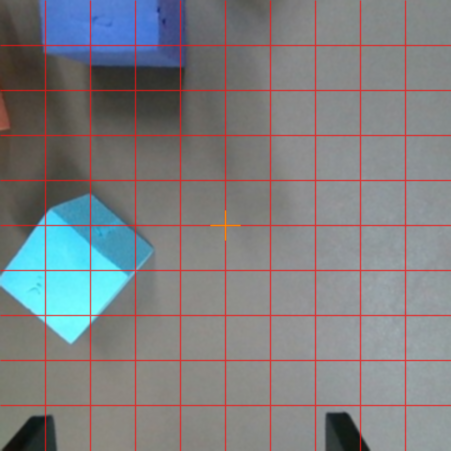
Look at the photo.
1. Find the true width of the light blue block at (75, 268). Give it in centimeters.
The estimated width of the light blue block at (75, 268) is 7.9cm.
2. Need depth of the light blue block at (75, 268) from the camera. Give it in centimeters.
Relative to the camera, the light blue block at (75, 268) sits at a depth of 26.0cm.
